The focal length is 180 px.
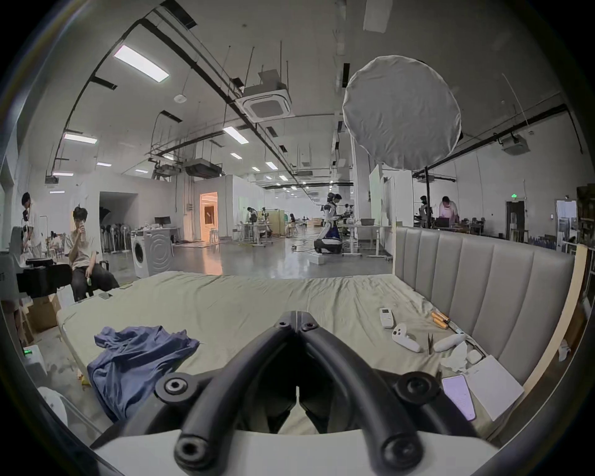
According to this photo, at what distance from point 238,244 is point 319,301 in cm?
596.8

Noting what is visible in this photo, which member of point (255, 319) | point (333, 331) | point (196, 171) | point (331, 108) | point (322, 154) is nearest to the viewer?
point (333, 331)

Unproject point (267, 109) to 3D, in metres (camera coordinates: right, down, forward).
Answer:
(-0.637, -2.710, 3.022)

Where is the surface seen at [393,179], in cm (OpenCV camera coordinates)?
(199.6, -123.0, 321.0)

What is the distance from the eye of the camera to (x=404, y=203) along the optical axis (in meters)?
2.638

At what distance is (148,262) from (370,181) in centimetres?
528.5

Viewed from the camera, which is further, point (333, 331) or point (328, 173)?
point (328, 173)

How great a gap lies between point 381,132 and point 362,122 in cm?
15.4

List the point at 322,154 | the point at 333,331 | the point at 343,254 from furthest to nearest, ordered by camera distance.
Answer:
the point at 322,154 > the point at 343,254 > the point at 333,331

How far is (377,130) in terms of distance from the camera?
3.331 feet

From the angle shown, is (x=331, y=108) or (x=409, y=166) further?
(x=331, y=108)

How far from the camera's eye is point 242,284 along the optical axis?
1092 millimetres

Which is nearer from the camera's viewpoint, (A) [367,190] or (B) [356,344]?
(B) [356,344]

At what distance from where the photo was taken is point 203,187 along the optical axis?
728.9 centimetres

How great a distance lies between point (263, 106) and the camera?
2902 mm

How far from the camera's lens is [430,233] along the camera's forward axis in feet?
2.294

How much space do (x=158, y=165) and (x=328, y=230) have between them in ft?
25.303

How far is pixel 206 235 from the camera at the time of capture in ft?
24.404

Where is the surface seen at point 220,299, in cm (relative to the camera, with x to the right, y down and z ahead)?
(-41.9, 33.2, 86.7)

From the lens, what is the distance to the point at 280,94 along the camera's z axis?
258.1 cm

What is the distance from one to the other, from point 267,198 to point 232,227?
2.050 m

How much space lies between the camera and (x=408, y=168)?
1074 mm

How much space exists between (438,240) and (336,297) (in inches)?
22.77
